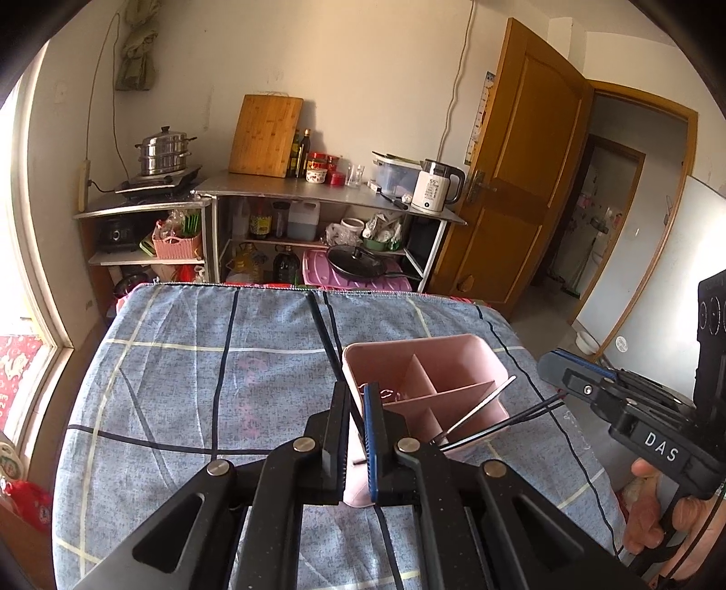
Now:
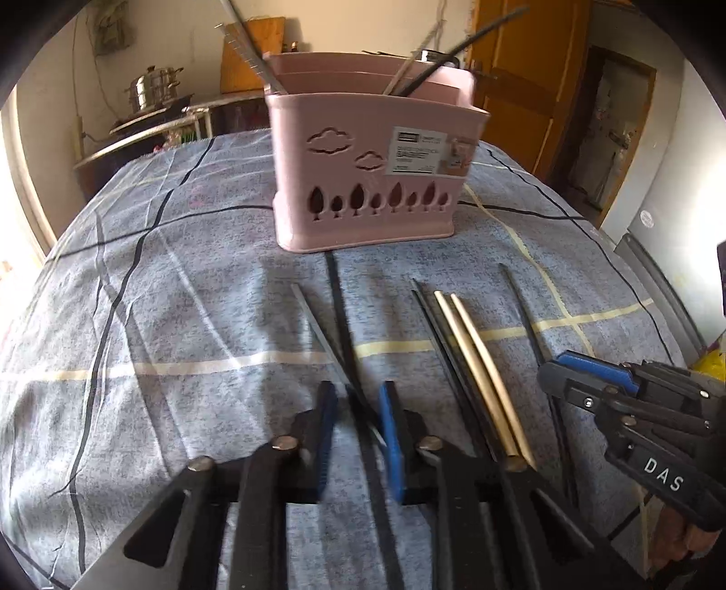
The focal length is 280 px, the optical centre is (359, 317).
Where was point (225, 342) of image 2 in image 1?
[326, 578]
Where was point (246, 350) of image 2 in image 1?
[340, 582]
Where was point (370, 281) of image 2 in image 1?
[406, 531]
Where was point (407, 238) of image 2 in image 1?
hidden
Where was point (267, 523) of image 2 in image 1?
on the gripper
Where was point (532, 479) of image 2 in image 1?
on the gripper
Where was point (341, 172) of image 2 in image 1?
hidden
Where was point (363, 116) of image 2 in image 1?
hidden
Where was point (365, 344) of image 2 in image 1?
[405, 572]
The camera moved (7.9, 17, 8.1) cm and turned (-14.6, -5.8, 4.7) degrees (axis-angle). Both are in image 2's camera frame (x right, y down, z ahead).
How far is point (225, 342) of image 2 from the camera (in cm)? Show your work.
Same point in image 1: (326, 578)
Lens distortion: too large to triangulate
Estimated depth ≈ 13.8 cm
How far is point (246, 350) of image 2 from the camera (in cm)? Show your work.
Same point in image 1: (340, 582)
Lens distortion: too large to triangulate
Estimated depth ≈ 13.7 cm
